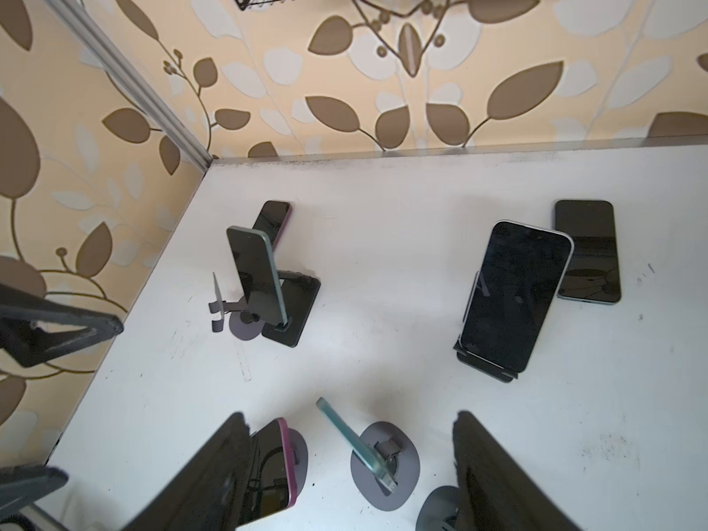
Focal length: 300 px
depth of the flat phone @ (x=588, y=250)
No need to be exact.
Answer: 418 millimetres
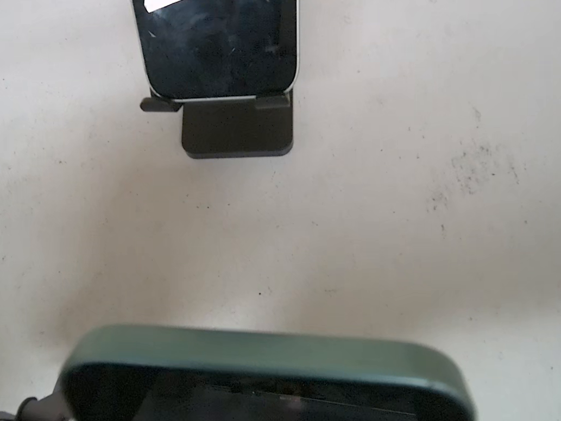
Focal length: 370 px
depth of the point at (x=378, y=193)
No need to be exact.
Answer: 232 millimetres
